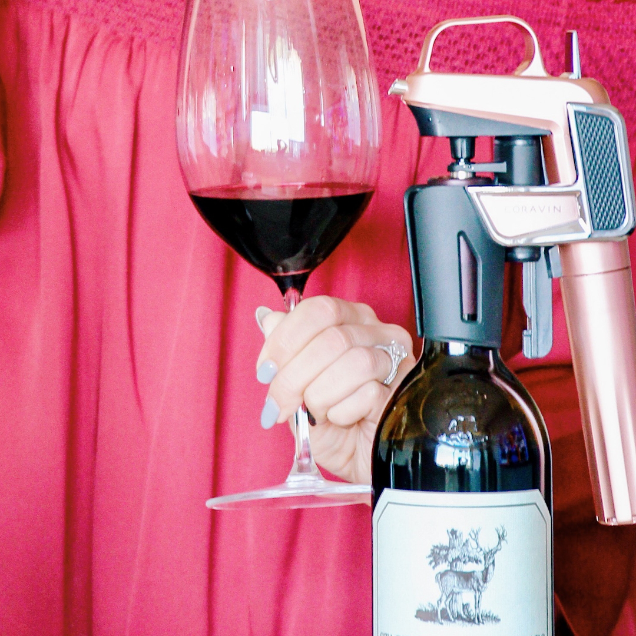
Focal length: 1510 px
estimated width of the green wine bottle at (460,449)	0.073 m
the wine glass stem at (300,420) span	0.094 m
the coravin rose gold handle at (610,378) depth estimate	0.634 m
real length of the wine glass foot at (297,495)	0.079 m
